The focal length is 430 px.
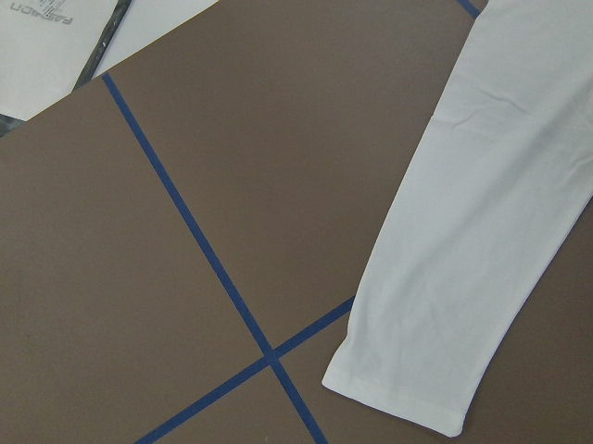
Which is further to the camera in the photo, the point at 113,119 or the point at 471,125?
the point at 113,119

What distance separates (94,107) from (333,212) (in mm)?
317

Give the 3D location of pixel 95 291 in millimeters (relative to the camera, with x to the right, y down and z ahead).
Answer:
(-215, 72, 460)

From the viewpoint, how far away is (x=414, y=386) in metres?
0.399

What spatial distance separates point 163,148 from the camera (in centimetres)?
49.6

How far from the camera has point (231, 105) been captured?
0.500 m

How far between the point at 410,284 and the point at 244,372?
18.4cm

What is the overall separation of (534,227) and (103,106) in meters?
0.499

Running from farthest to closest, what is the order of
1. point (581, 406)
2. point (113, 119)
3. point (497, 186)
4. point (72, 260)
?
point (113, 119) > point (72, 260) > point (497, 186) > point (581, 406)

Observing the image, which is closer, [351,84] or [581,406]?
[581,406]

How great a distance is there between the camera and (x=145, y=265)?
1.514 feet

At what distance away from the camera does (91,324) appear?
0.451m

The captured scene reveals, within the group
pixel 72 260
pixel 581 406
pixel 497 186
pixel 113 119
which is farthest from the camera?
pixel 113 119

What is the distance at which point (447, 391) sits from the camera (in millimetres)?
394

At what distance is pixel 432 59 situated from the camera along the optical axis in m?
0.485

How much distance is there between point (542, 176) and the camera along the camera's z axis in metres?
0.436

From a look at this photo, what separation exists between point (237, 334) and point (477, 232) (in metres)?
0.260

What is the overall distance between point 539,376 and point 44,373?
0.484m

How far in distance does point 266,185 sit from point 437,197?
180 millimetres

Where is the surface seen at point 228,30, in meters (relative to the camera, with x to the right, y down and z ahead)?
(-0.084, -0.237, 0.527)

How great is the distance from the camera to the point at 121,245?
18.52 inches

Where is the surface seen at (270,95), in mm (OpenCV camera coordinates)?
(-31, -149, 497)

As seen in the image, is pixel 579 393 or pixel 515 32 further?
pixel 515 32
